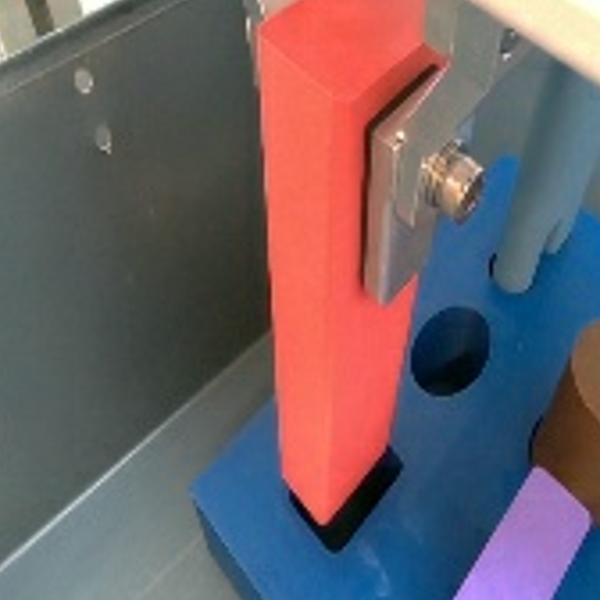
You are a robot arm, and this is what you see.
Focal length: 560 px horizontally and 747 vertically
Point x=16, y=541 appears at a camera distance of 0.267 m.
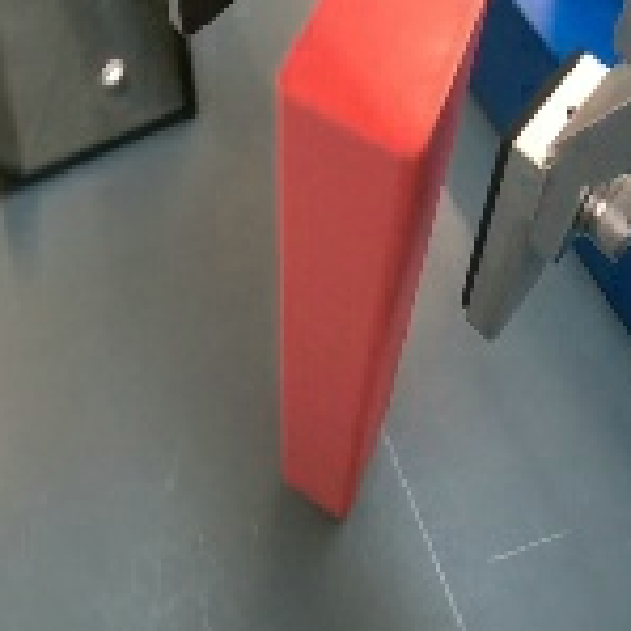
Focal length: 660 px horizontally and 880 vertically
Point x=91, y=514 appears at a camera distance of 0.229 m.
